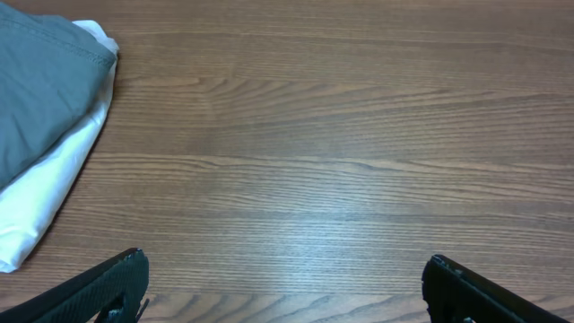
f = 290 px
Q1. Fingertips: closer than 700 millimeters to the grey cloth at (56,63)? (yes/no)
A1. Yes

